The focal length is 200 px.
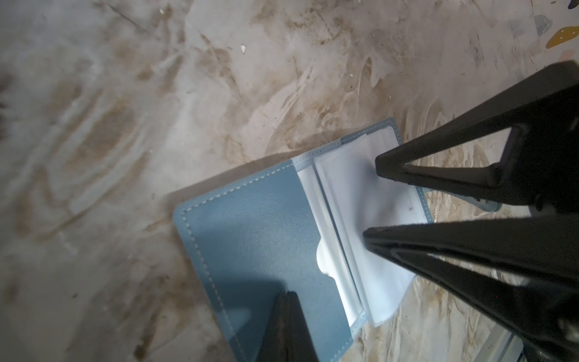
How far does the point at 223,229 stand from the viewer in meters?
0.09

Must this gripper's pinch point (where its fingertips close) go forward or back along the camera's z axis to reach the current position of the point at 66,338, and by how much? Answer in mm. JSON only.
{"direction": "back", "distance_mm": 28}

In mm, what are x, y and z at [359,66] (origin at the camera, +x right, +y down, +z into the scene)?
(52, -81, 144)

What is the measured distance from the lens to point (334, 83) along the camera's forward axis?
0.431ft

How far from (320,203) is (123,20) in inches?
4.51

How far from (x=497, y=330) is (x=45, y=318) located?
0.34 meters

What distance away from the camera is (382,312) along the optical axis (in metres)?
0.13

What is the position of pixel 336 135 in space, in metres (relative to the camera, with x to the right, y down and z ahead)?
(0.032, -0.031, 0.128)

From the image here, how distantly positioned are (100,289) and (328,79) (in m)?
0.15

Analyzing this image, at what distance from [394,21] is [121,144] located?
0.689ft

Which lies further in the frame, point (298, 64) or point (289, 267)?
point (298, 64)

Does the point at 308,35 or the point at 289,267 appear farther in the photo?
the point at 308,35

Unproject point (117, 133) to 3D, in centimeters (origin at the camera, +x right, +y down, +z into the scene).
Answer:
(-6.4, -2.0, 7.7)

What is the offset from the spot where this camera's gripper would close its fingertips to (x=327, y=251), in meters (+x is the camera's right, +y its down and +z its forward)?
(0.023, -0.018, 0.017)

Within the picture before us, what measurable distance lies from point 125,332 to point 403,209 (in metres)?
0.16

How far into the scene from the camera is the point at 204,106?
93mm

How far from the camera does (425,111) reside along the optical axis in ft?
0.59

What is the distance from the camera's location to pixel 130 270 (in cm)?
7.6

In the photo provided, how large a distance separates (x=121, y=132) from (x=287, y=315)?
3.60 inches

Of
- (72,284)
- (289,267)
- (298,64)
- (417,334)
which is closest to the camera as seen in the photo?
(72,284)

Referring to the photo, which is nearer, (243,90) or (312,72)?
(243,90)

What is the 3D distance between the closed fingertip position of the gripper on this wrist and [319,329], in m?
0.03

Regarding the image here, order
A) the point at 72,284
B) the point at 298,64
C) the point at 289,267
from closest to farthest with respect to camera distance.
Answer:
1. the point at 72,284
2. the point at 289,267
3. the point at 298,64

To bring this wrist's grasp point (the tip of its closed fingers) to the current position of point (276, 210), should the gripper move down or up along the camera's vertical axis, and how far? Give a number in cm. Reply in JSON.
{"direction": "up", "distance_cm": 4.0}

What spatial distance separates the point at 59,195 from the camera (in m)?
0.07

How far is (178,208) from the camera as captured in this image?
82 mm

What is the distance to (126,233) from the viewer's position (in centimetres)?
7.6
